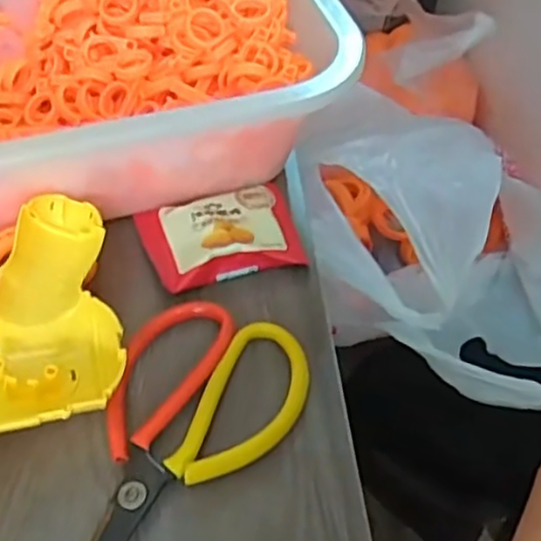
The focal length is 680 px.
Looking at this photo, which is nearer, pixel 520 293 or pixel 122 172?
pixel 122 172

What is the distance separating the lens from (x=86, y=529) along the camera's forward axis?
0.950 ft

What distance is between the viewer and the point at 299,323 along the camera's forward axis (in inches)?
14.00

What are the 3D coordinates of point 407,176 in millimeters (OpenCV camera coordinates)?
(105, -72, 531)

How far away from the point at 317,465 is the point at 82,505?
10.6 centimetres

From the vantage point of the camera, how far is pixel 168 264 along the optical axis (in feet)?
1.21

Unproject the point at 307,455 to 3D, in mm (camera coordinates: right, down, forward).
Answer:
(17, 84, 308)

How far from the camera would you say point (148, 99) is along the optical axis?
0.40 metres

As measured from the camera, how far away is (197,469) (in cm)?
29.6

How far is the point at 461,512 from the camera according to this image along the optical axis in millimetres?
578

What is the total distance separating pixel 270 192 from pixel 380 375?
0.840 feet

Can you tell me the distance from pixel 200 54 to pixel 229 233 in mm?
112

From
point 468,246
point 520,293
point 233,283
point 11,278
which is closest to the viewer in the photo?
point 11,278

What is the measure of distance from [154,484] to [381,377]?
0.34m

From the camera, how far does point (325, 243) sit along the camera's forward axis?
533mm

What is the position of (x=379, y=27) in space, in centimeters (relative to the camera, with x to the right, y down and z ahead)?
(14.1, -31.6, 90.5)

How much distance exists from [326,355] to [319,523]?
86mm

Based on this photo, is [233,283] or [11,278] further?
[233,283]

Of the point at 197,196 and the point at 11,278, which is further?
the point at 197,196

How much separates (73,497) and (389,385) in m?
0.35

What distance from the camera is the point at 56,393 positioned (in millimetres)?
323

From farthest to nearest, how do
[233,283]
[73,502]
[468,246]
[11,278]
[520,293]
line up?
[520,293] > [468,246] > [233,283] > [11,278] > [73,502]

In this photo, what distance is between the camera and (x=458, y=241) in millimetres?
520
